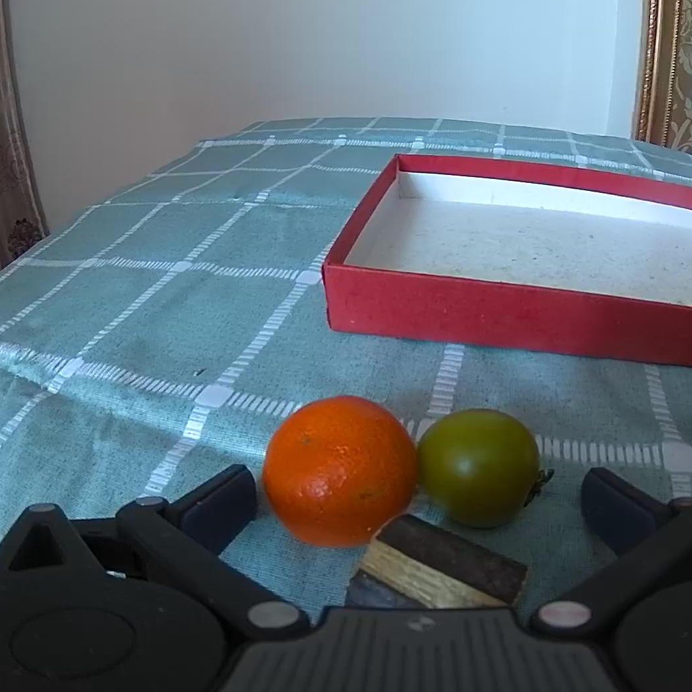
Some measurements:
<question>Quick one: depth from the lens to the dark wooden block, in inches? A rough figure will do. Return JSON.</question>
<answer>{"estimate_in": 4}</answer>
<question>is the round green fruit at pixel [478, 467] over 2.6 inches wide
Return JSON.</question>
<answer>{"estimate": false}</answer>
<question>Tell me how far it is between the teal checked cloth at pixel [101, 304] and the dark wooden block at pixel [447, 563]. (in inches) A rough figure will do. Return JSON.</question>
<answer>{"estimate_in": 10}</answer>
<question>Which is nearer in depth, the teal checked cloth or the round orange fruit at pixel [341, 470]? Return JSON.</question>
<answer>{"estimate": "round orange fruit"}</answer>
